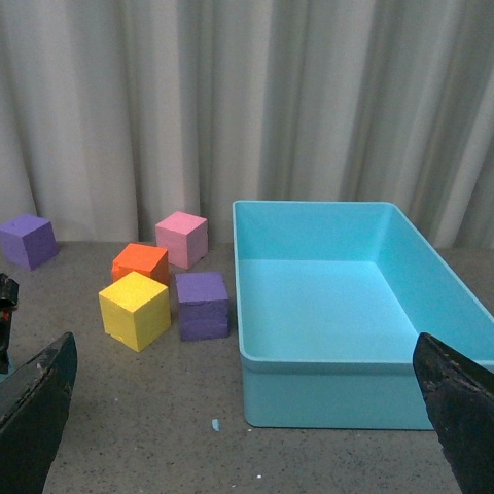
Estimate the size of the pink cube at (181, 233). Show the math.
Real span ≈ 9.0 cm
Opposite edges: (181, 212), (181, 267)
Span in pixels = 267 − 212 = 55 px
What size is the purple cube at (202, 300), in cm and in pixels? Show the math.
Real span ≈ 8.2 cm
Opposite edges: (200, 272), (206, 339)
Span in pixels = √((206 − 200)² + (339 − 272)²) = 67 px
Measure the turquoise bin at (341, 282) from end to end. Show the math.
Real span ≈ 27.8 cm
Opposite edges: (238, 314), (491, 314)
Span in pixels = 491 − 238 = 253 px
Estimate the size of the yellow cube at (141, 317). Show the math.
Real span ≈ 8.4 cm
Opposite edges: (118, 281), (155, 339)
Span in pixels = √((155 − 118)² + (339 − 281)²) = 69 px
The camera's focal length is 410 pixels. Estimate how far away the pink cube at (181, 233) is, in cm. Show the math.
Distance from the camera = focal length × real span / span in pixels = 410 × 9.0 / 55 = 67.1 cm
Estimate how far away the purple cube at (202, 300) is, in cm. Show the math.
Distance from the camera = focal length × real span / span in pixels = 410 × 8.2 / 67 = 50.2 cm
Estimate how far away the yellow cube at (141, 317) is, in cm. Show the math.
Distance from the camera = focal length × real span / span in pixels = 410 × 8.4 / 69 = 49.9 cm
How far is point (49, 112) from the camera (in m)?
0.628
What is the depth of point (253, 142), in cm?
65.6
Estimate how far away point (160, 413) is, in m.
0.412
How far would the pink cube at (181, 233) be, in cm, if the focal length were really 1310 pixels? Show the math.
Distance from the camera = focal length × real span / span in pixels = 1310 × 9.0 / 55 = 214.4 cm
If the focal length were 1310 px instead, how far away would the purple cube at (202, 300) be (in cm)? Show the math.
Distance from the camera = focal length × real span / span in pixels = 1310 × 8.2 / 67 = 160.3 cm
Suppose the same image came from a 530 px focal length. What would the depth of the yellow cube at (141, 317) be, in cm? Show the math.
Distance from the camera = focal length × real span / span in pixels = 530 × 8.4 / 69 = 64.5 cm
